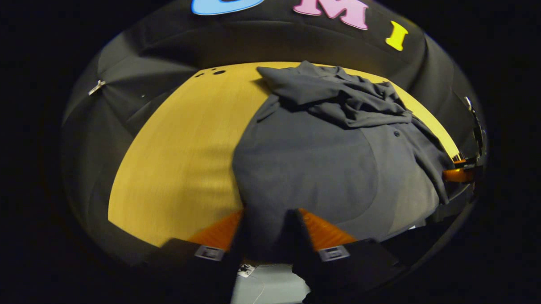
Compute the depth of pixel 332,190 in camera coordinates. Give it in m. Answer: 0.155 m
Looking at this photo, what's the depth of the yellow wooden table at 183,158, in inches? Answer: 7.5 in
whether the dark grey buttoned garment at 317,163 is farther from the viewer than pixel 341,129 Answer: no
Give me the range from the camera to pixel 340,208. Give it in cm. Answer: 13.9 cm
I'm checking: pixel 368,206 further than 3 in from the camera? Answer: yes
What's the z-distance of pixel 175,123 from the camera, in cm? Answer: 25.1 cm
